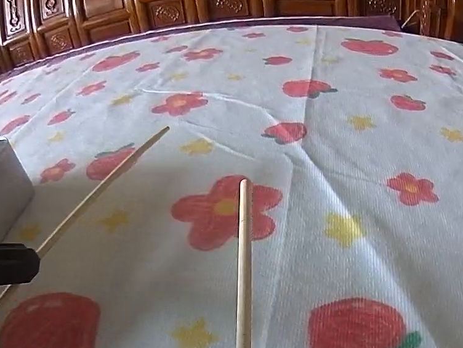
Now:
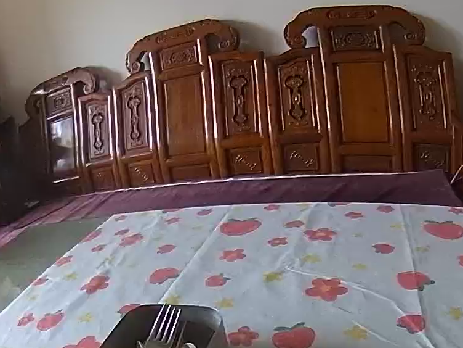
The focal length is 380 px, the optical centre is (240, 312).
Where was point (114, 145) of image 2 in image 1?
[30, 19]
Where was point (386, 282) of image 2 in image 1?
[265, 91]
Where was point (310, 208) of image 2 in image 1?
[203, 34]
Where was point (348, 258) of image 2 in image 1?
[224, 71]
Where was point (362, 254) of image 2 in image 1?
[246, 66]
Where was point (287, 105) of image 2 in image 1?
out of view
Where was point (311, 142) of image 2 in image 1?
out of view
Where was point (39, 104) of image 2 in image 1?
out of view
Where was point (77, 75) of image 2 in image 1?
out of view
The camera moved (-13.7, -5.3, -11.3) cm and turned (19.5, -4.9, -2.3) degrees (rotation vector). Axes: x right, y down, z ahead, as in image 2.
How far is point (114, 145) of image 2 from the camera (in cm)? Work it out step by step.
In image 1: (30, 19)
Lens distortion: too large to triangulate
Depth ≈ 153.5 cm
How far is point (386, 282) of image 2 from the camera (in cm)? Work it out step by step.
In image 1: (265, 91)
Lens distortion: too large to triangulate
Depth ≈ 48.9 cm
